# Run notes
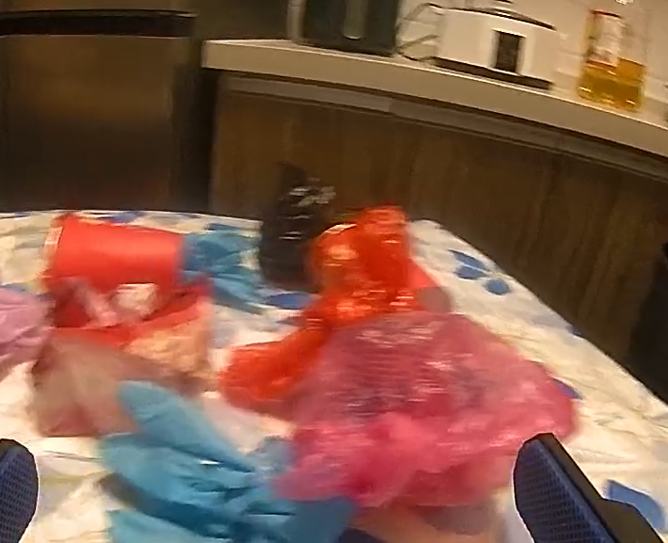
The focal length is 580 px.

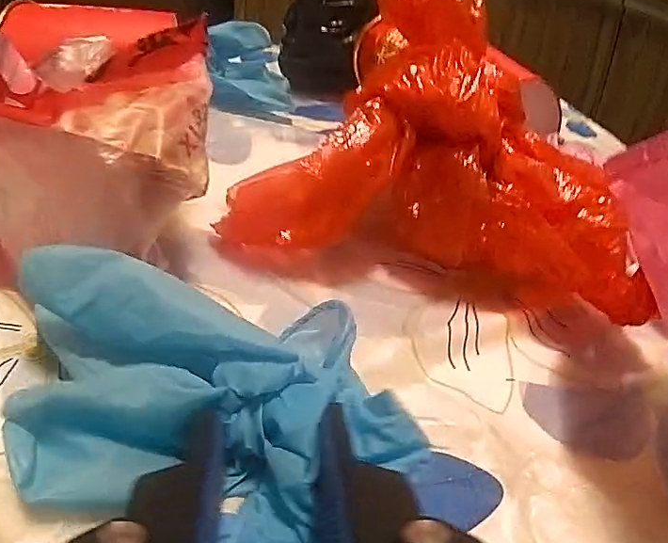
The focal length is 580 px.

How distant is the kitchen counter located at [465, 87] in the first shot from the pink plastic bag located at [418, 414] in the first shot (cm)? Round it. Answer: about 80cm
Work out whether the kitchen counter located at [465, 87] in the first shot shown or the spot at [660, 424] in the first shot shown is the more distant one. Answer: the kitchen counter located at [465, 87] in the first shot shown
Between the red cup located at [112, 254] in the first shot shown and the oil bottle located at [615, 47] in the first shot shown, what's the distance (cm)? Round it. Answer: about 122cm
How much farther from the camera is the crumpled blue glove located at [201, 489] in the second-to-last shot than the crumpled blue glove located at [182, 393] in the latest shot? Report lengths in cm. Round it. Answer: 10cm
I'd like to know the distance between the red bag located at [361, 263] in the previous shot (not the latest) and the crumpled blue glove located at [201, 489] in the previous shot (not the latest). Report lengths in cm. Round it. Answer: about 15cm
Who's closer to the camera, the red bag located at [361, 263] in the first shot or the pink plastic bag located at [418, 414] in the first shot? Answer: the pink plastic bag
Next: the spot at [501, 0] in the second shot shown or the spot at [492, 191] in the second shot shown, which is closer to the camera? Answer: the spot at [492, 191] in the second shot shown
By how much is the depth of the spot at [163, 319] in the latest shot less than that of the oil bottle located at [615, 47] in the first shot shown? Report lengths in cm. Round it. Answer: 101cm
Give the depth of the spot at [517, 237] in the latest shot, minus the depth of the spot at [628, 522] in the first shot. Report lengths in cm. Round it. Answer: 10cm
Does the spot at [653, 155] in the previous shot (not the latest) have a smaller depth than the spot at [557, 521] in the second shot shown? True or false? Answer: false
